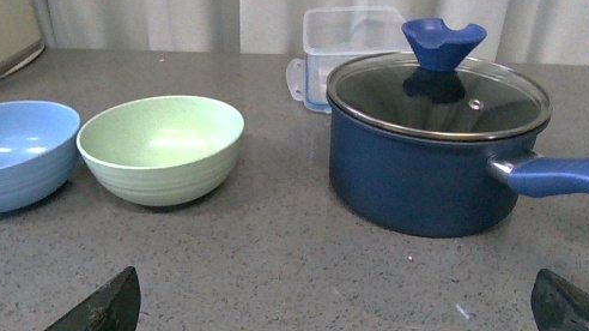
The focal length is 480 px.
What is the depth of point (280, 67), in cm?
70.1
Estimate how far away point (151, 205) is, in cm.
39.4
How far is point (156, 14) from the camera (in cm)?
74.5
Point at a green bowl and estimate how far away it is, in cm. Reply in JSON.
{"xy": [161, 150], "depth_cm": 44.8}
